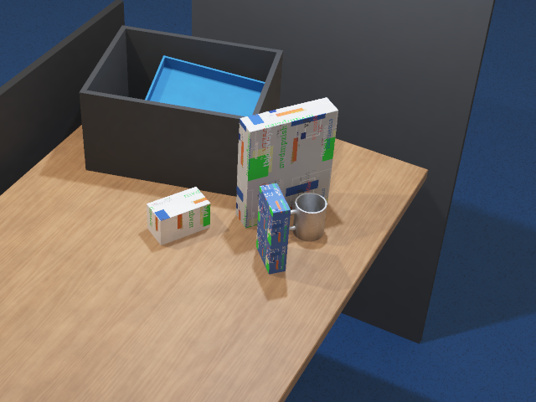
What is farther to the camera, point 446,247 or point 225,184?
point 446,247

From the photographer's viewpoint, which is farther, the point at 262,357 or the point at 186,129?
the point at 186,129

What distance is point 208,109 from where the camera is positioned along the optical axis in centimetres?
242.4

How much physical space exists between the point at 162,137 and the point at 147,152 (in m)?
0.06

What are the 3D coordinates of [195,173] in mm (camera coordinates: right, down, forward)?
(-166, -62, 2333)

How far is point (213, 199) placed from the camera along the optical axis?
233.9 centimetres

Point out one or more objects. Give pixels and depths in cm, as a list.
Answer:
- mug (309,217): 220.1 cm

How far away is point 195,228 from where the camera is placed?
7.350 feet

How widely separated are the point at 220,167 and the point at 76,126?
20.06 inches

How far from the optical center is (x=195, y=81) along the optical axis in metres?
2.47

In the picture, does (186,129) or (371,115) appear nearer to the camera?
(186,129)

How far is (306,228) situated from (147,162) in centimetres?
40.6

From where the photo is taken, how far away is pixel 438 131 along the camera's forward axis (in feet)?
8.99

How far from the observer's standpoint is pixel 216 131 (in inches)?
88.36

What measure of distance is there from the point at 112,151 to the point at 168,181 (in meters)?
0.15

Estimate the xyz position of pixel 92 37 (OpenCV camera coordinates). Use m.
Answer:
(-0.438, -0.409, 2.546)

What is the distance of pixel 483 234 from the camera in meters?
3.66

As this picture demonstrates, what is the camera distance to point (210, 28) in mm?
2900
